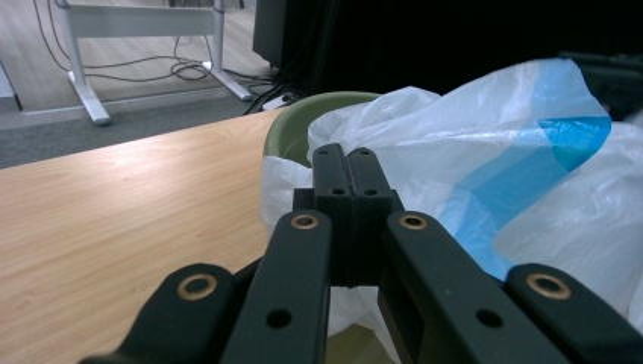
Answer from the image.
pixel 43,223 depth estimate (centimeters) = 34.8
bin pixel = 293,132
lens-to-pixel 99,106 distance (centimeters) = 150.5
